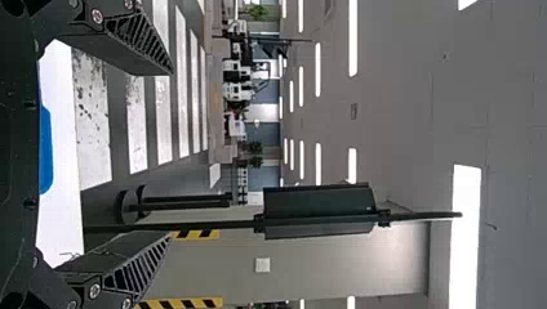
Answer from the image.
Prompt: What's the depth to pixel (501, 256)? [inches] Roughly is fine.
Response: ~70 inches

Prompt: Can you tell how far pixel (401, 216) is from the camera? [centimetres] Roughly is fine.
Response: ~172 centimetres

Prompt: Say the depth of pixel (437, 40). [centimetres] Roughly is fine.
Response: ~240 centimetres

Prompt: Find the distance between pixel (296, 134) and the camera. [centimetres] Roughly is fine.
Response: ~945 centimetres

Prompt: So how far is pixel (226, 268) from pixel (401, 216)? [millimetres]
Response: ~1540 millimetres

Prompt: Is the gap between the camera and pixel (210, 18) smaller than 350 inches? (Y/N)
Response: Y

